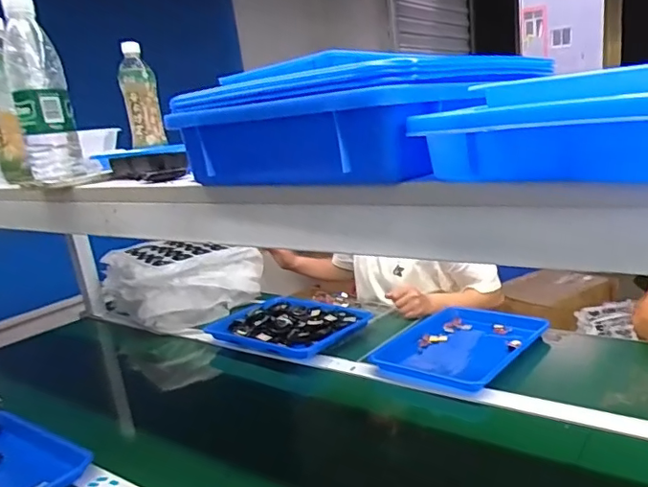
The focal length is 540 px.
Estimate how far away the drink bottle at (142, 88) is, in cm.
101.9
